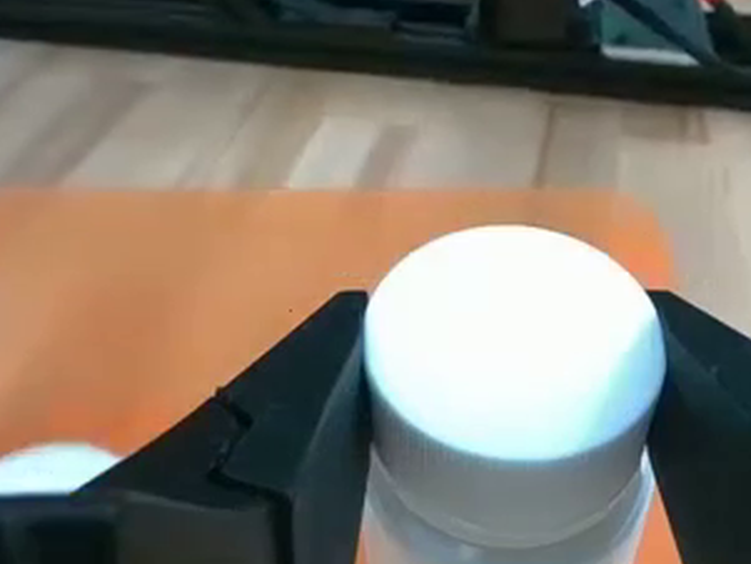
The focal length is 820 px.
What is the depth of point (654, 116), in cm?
37.2
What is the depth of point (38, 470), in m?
0.129
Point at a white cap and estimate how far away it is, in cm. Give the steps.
Position in the image: (512, 323)
Edge pixels: (515, 228), (515, 545)
Apparent size = 545 - 228 = 317 px
Physical size ≈ 4.3 cm
Depth = focal length · physical size / apparent size = 820 · 4.3 / 317 = 11.1 cm
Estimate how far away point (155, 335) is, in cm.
22.8
